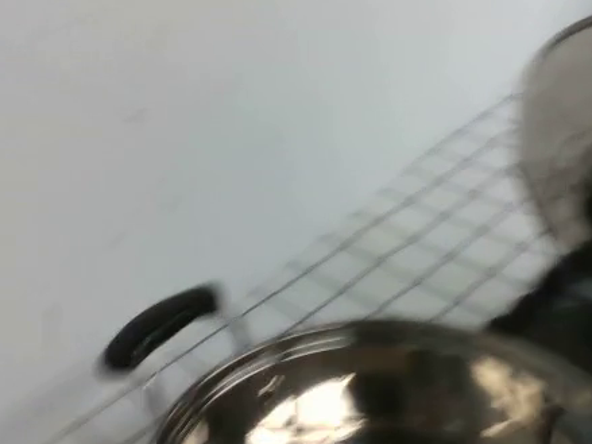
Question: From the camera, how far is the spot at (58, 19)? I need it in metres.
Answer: 0.462 m

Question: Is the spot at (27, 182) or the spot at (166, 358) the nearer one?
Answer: the spot at (27, 182)

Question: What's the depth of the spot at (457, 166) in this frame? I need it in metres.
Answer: 0.808 m

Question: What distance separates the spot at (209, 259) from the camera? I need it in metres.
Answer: 0.617 m

